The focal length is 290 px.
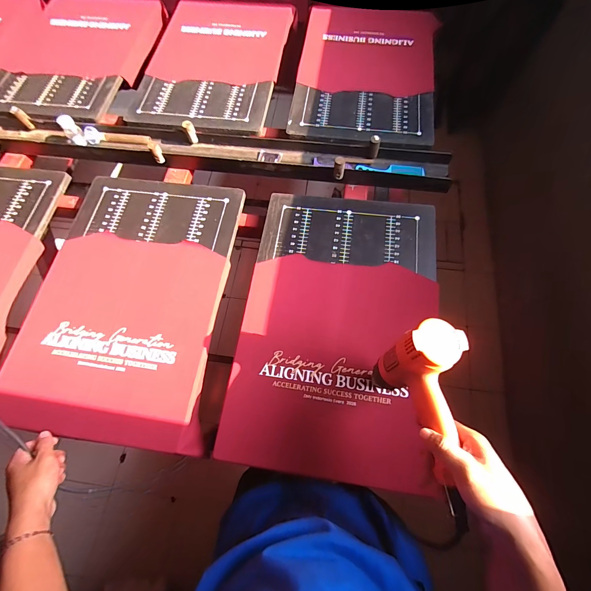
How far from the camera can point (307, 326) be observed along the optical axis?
24.04 inches

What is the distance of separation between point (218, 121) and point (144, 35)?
54.1 cm

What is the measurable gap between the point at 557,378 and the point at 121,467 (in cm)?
189.9

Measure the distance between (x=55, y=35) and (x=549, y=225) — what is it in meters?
2.09

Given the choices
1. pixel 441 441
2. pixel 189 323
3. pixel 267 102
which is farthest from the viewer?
pixel 267 102

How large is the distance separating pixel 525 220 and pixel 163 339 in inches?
69.18

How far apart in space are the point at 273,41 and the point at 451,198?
4.195 ft

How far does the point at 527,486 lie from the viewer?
1.21 metres

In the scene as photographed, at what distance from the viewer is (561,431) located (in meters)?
1.09

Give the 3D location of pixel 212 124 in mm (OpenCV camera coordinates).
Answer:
(-235, -487, 849)

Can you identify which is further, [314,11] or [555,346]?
[555,346]

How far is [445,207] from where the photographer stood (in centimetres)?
174.2

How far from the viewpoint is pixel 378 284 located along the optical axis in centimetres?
63.0

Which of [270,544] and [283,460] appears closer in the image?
[270,544]

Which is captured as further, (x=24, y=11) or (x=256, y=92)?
(x=24, y=11)

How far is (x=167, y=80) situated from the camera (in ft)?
3.06

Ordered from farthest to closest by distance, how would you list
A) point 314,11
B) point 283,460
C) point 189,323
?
point 314,11 > point 189,323 > point 283,460

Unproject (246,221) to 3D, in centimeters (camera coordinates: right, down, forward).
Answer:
(-12.7, -19.5, 77.6)

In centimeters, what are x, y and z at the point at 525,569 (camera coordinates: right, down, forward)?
(20.9, 24.9, 25.6)

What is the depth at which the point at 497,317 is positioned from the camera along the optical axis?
1.51m

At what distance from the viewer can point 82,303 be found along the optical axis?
0.66m

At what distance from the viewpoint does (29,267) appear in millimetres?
737

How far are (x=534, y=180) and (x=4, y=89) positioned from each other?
2190 mm
